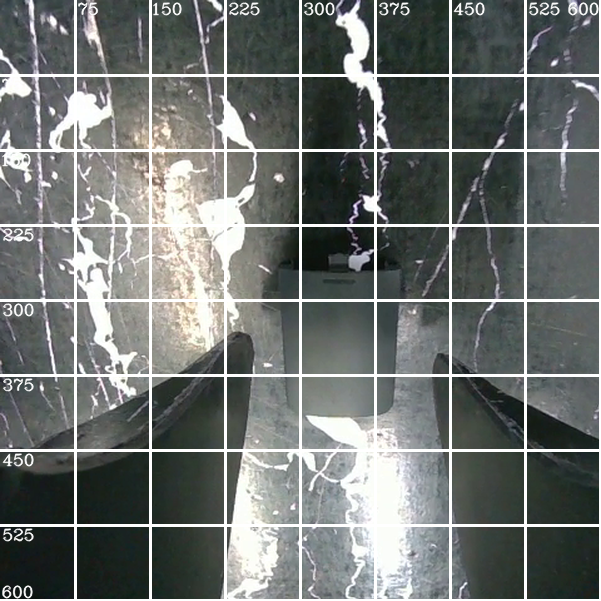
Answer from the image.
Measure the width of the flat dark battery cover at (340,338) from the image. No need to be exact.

Something like 4 centimetres.

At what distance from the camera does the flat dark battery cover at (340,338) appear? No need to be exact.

About 16 centimetres.

